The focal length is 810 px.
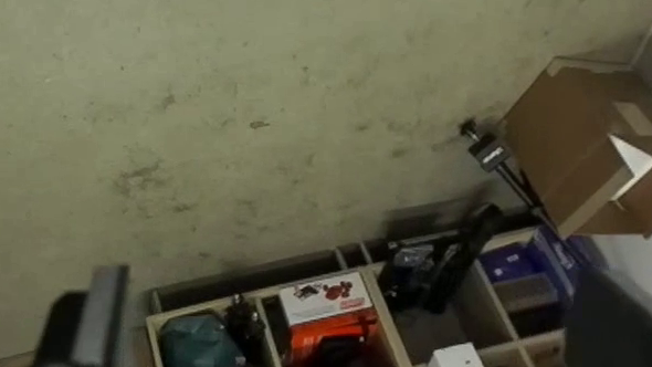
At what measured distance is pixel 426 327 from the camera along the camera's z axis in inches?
137.62

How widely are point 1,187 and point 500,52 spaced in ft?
5.00

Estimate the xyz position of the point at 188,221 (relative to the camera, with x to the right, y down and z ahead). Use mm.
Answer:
(-467, 129, 2718)

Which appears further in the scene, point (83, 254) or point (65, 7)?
point (83, 254)

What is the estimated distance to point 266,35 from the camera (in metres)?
2.09

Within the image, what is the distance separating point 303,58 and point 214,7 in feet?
1.17

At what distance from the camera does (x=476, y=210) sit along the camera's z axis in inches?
135.09

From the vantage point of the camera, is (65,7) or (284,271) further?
(284,271)

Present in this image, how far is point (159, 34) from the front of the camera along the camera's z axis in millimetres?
1951

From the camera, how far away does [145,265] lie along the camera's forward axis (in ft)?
9.38

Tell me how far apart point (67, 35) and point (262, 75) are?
1.885ft

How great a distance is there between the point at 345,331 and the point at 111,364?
315.3 cm

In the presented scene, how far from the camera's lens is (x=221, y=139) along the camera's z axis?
2.39m

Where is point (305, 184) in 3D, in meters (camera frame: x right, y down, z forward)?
(-0.074, 0.002, 2.781)

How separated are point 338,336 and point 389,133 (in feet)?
3.06

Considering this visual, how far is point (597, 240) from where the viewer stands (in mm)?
3305

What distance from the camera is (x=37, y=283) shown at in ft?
8.87

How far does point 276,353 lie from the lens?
3061mm

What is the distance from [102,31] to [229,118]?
54.7 centimetres

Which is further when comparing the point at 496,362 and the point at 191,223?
the point at 496,362

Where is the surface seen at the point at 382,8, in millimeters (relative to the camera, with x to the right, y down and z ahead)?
(141, -455, 2175)

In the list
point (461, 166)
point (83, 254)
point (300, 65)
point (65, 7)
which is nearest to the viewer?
point (65, 7)

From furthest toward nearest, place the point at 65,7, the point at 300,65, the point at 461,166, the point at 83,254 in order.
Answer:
1. the point at 461,166
2. the point at 83,254
3. the point at 300,65
4. the point at 65,7
